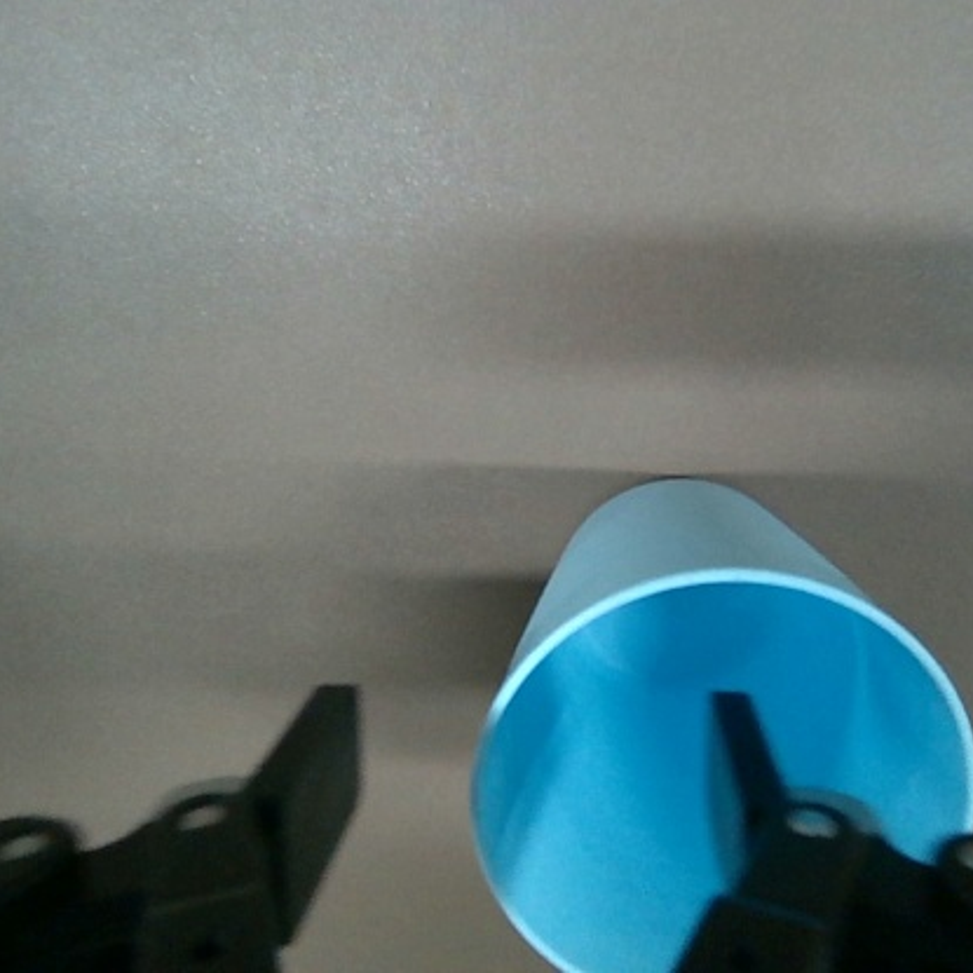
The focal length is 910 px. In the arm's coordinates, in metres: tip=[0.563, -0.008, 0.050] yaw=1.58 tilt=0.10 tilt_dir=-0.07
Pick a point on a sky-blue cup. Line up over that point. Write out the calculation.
Sky-blue cup: at (624, 819)
Spot straight below the gripper: (531, 763)
Gap right in the picture ≈ 0.017 m
Gap up in the picture ≈ -0.020 m
Picture right, in the arm's axes = (cos(yaw), sin(yaw)) = (cos(1.58), sin(1.58)) = (-0.009, 1.000)
Picture up, in the arm's axes = (-sin(yaw), cos(yaw)) = (-1.000, -0.009)
Move = gap right × picture right + gap up × picture up = 0.017 × (-0.009, 1.000) + (-0.020) × (-1.000, -0.009) = (0.020, 0.017) m
New position = tip + move = (0.563, -0.008) + (0.020, 0.017) = (0.583, 0.009) m
Length of the move = √(0.020² + 0.017²) = 0.026 m
Lined up already (within 0.02 m)? 0.026 ≥ 0.02, so no
